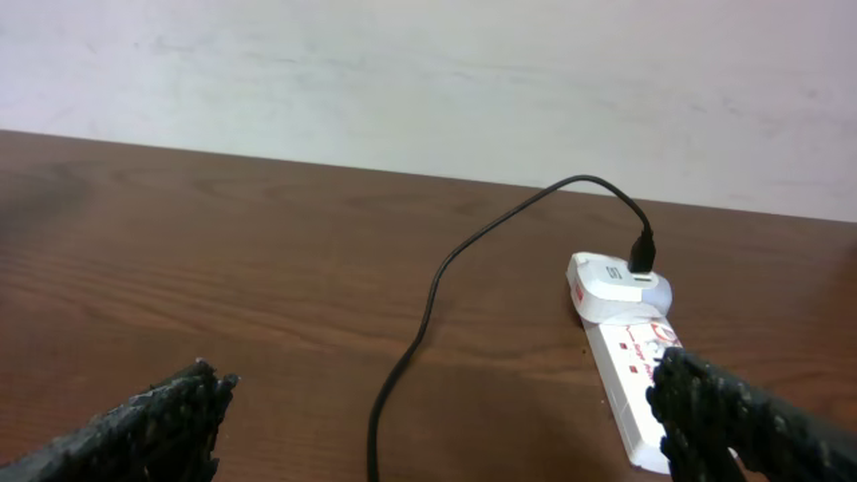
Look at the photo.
To line the gripper up with the white adaptor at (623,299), it needs to move 14.7 centimetres right.
Projected onto the approach axis, the distance from the fingertips to the white adaptor comes to 20.4 centimetres.
